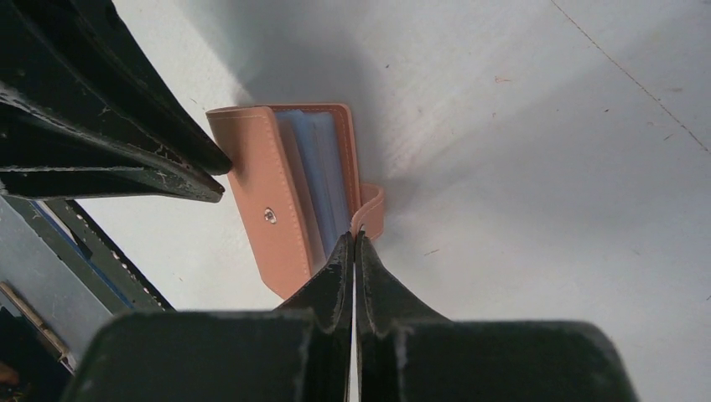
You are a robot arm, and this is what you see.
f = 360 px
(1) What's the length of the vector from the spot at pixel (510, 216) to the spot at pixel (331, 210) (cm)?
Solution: 8.4 centimeters
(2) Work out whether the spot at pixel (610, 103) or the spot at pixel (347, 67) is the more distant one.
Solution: the spot at pixel (347, 67)
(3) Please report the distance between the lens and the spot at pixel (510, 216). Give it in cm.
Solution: 16.0 centimeters
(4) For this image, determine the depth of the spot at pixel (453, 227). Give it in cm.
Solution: 17.6 centimeters
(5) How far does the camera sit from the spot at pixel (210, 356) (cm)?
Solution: 3.1 centimeters
